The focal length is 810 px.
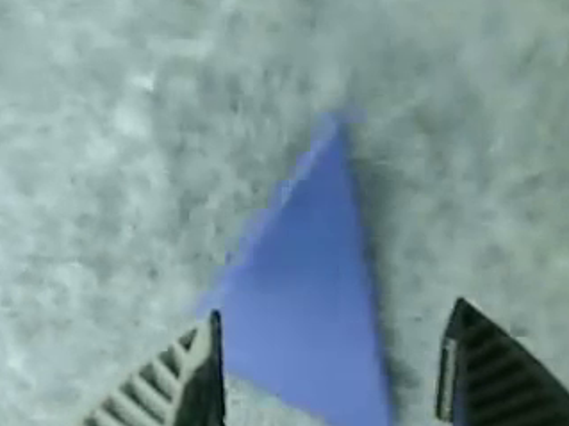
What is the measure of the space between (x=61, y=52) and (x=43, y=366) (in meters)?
0.060

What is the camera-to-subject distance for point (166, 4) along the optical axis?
5.41 inches

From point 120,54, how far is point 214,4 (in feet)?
0.061

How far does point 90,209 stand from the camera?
148 mm

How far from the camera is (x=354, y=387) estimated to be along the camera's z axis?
154 mm

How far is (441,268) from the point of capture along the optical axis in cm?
14.9

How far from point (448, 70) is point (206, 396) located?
6.8 centimetres

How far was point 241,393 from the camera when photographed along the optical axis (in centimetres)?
15.7

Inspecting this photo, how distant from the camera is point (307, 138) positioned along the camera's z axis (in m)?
0.143

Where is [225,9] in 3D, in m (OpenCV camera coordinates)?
(-0.010, -0.034, 0.137)

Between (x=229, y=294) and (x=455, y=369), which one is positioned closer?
(x=455, y=369)

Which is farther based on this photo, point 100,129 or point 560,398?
point 100,129

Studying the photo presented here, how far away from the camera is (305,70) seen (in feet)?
0.456

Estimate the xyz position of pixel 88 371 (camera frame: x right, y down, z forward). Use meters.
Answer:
(-0.038, 0.031, 0.158)

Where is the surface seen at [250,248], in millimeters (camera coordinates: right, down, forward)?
(-6, 7, 147)

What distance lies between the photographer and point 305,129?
5.60 inches

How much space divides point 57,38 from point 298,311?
6.4cm

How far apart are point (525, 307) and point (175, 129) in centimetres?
7.3

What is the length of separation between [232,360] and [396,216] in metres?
0.041

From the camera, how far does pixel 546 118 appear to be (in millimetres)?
140
